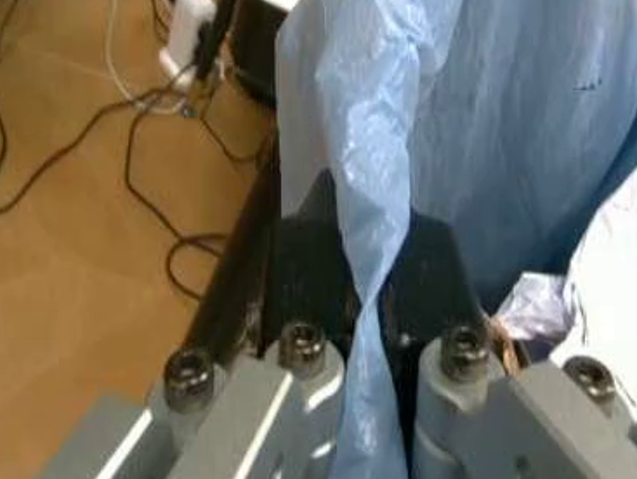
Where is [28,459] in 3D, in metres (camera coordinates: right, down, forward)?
(-0.429, 0.244, 0.829)

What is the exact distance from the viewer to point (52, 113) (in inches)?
44.64

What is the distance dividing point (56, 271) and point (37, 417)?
0.673ft

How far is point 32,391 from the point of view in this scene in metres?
0.88

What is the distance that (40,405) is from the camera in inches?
34.37

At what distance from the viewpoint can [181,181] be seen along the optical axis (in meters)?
1.19

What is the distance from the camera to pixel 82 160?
1.11 meters

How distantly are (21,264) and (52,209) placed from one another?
0.352ft

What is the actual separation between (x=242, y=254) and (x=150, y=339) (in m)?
0.60

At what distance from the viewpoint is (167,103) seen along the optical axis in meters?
1.28

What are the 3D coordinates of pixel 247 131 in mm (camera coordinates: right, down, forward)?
(-169, -196, 1342)

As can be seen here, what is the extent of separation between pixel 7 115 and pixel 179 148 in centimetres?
34.3

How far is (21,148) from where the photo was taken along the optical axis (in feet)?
3.50

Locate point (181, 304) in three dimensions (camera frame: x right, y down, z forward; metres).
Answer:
(-0.256, 0.091, 1.052)

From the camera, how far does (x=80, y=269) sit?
1.00 metres

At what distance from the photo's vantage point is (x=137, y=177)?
1151 millimetres
